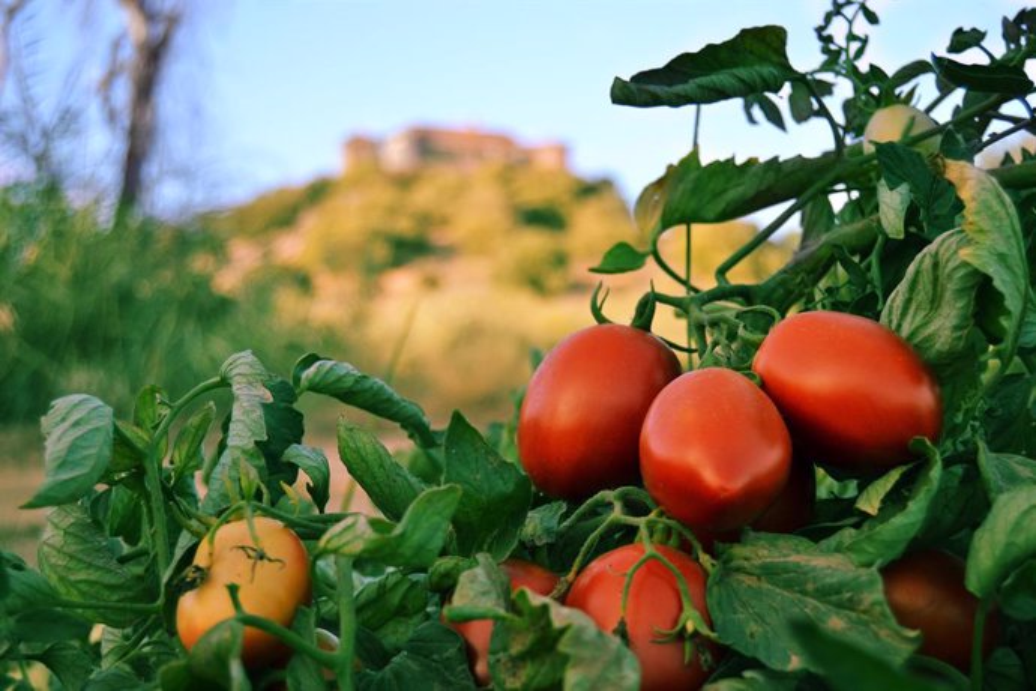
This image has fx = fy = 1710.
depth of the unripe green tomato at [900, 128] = 862 mm
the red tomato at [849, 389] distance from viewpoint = 661 mm
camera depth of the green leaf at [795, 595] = 623 mm
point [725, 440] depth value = 643 mm
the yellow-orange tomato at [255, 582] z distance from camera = 618 mm
